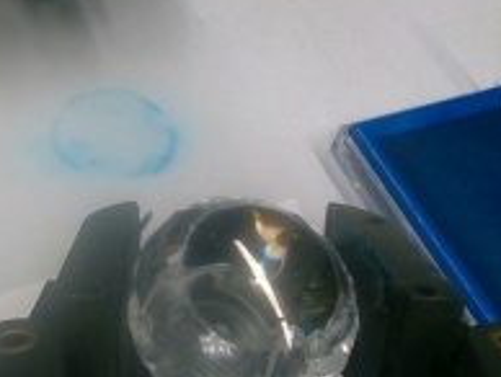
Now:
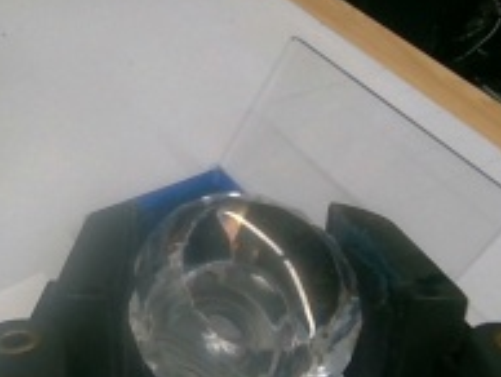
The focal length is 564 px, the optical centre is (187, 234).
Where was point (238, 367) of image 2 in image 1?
moved
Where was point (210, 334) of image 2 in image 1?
moved
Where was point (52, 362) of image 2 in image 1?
on the gripper
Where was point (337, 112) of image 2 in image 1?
out of view
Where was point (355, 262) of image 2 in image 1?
on the gripper
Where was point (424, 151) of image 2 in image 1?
out of view
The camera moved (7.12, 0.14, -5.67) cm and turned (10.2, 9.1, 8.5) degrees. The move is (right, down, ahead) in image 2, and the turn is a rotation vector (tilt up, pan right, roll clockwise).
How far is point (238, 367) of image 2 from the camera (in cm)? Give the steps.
Match in image 1: it moved, so can't triangulate
Depth by eye ≈ 8.2 cm
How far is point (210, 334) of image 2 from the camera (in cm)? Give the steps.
Match in image 1: it moved, so can't triangulate
Depth by eye ≈ 8.3 cm
